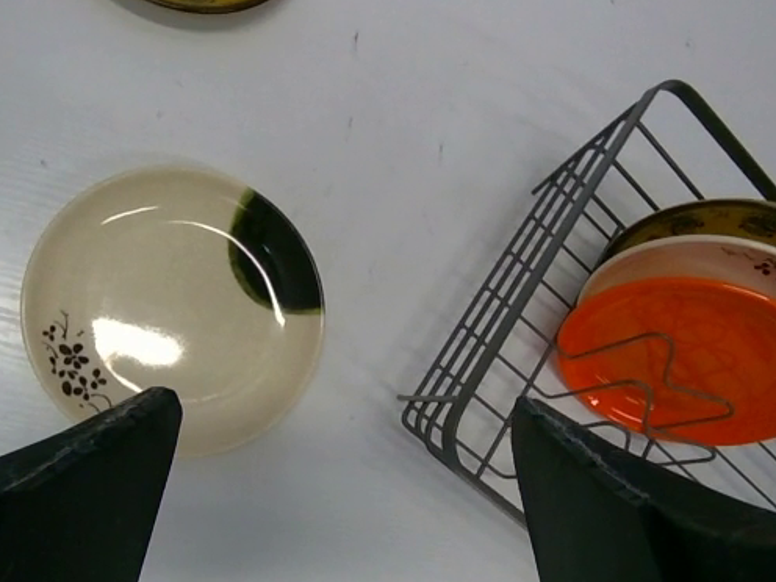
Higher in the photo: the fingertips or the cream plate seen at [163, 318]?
The cream plate seen at [163, 318]
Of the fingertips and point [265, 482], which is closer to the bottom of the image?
Point [265, 482]
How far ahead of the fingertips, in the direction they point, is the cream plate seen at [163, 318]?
Roughly 13 centimeters
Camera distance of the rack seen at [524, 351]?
Roughly 41 centimeters
